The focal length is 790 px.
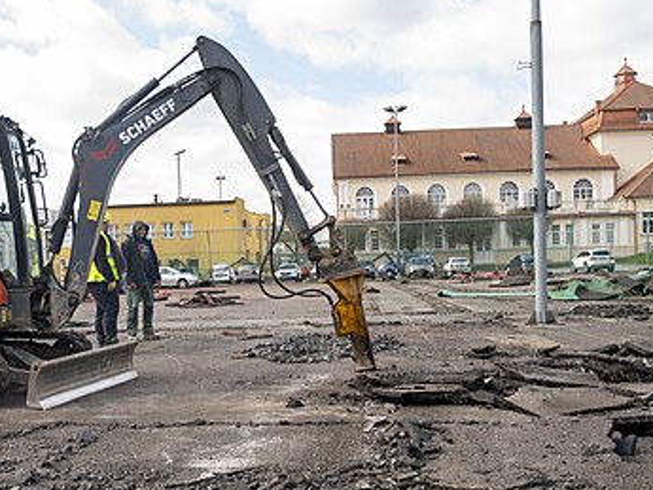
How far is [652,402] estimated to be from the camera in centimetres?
725

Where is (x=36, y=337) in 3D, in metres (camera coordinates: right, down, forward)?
(-3.18, 1.02, 8.47)

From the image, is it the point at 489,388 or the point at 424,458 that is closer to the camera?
the point at 424,458

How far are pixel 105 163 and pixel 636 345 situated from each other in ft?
22.1

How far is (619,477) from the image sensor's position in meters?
5.10

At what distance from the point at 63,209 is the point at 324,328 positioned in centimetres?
749

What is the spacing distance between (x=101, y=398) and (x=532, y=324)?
970 centimetres

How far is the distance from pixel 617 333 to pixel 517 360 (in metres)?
4.03

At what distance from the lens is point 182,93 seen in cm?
900

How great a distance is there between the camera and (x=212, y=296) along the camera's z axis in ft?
91.5

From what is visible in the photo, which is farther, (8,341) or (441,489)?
(8,341)

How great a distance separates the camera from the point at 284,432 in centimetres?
619

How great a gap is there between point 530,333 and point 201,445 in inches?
347

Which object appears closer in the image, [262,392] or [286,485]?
[286,485]

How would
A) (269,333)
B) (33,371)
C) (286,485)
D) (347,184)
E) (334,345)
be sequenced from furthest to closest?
(347,184)
(269,333)
(334,345)
(33,371)
(286,485)

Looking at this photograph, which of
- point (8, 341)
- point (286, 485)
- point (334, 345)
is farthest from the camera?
point (334, 345)

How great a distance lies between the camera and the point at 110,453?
18.5 feet

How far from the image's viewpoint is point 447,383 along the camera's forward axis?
24.8ft

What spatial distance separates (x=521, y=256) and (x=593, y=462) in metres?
38.7

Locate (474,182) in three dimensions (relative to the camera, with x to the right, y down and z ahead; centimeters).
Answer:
(1255, -538, 6991)

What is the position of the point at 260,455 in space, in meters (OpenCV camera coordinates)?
(-0.46, 1.45, 5.48)

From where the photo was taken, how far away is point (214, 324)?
55.5 ft

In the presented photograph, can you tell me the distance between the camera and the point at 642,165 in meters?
72.8
